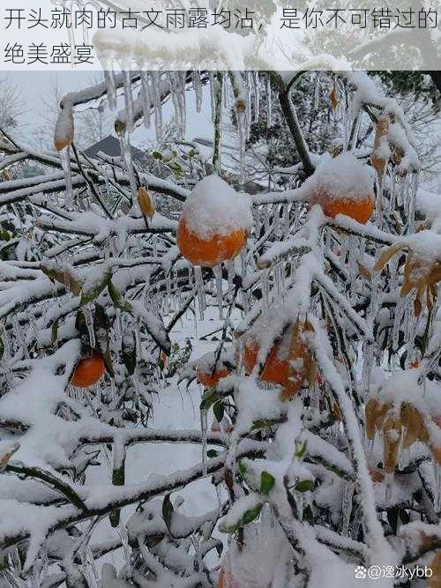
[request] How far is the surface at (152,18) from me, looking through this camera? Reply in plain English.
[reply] 0.706 m, roughly.
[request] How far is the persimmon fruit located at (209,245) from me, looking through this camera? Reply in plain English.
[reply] 0.747 m, roughly.
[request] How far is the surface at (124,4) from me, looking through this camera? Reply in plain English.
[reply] 0.691 m, roughly.
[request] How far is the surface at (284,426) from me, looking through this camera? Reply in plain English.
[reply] 0.710 m, roughly.
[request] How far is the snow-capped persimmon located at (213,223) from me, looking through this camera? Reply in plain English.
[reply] 0.739 m, roughly.
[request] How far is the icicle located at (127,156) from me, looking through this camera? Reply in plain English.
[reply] 0.713 m, roughly.
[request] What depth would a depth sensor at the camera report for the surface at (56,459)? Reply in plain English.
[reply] Approximately 0.880 m.
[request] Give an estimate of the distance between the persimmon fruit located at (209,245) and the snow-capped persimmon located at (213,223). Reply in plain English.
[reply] Roughly 0.025 m in a straight line.
